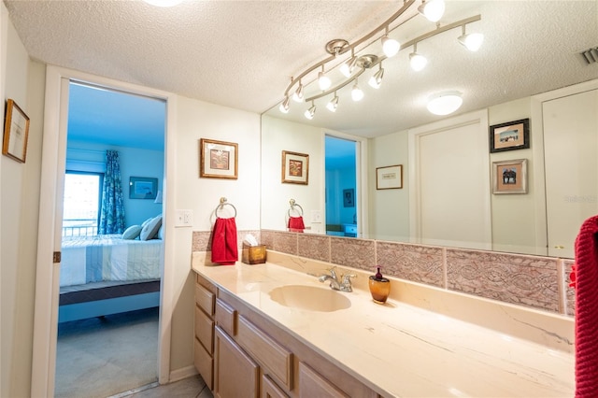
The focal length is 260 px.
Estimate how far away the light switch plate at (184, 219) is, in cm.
193.7
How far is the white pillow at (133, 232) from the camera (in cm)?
336.5
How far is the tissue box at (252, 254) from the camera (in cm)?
200.6
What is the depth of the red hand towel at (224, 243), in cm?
197.8
